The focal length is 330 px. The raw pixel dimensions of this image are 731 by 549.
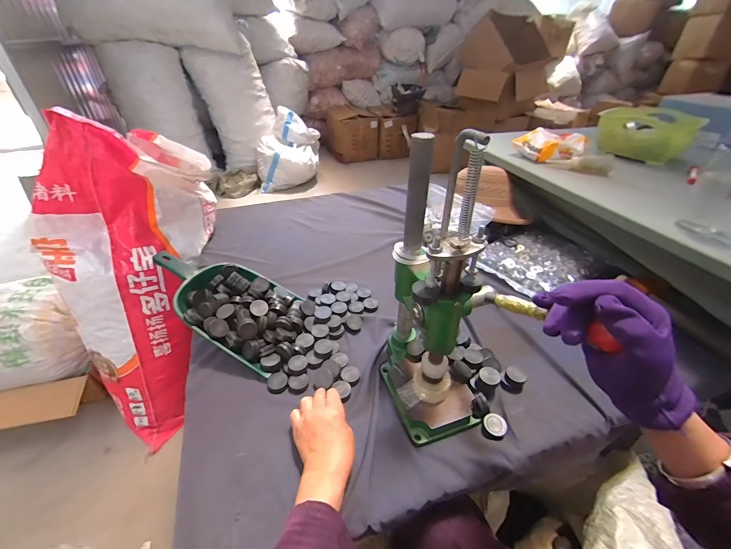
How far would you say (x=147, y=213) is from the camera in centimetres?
78.4

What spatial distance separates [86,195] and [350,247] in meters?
0.627

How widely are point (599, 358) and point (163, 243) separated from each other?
916 millimetres

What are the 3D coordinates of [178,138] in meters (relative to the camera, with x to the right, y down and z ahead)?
(-1.403, -1.019, 2.437)

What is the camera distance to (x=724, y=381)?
560 millimetres

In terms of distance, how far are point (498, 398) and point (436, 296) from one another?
254 mm

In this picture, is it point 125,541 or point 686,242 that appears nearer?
point 686,242

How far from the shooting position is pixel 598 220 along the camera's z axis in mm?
733

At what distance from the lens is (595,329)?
0.294 m

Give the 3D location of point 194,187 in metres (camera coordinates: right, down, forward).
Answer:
(-0.473, -0.239, 0.900)

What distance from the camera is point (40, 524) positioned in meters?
0.827

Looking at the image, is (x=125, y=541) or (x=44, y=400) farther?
(x=44, y=400)

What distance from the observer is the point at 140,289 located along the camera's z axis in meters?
0.814

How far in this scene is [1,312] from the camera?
0.952 m

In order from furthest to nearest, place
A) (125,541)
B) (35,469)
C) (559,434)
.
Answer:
(35,469) > (125,541) > (559,434)

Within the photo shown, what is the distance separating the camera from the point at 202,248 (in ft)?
2.937

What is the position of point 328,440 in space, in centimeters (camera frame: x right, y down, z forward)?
(-4.8, 21.6, 42.2)

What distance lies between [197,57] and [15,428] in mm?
2365

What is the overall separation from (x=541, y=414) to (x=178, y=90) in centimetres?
287.1

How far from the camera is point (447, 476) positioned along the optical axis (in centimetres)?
44.2

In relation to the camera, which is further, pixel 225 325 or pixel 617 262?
pixel 617 262

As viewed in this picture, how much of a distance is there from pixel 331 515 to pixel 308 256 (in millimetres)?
692

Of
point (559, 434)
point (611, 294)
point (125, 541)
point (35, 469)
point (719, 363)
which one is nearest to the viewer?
point (611, 294)
